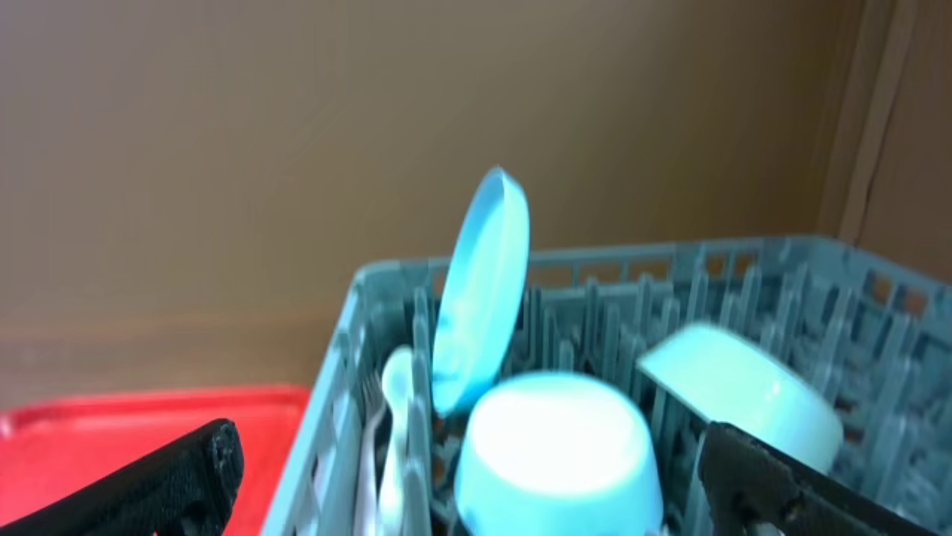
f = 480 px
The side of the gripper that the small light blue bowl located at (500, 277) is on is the right.
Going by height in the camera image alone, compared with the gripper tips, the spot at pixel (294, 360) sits higher.
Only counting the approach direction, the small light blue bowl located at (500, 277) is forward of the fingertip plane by 192 mm.
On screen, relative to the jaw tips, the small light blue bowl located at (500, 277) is higher.
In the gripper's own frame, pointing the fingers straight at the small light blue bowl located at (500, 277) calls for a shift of 16 mm right and 56 mm down.
